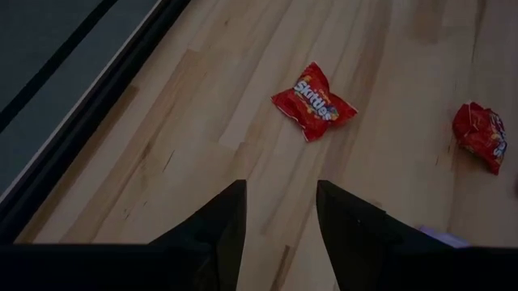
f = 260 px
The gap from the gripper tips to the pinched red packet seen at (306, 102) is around 8.0 inches.
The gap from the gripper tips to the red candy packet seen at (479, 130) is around 11.4 inches.
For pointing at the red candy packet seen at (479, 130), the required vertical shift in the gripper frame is down.
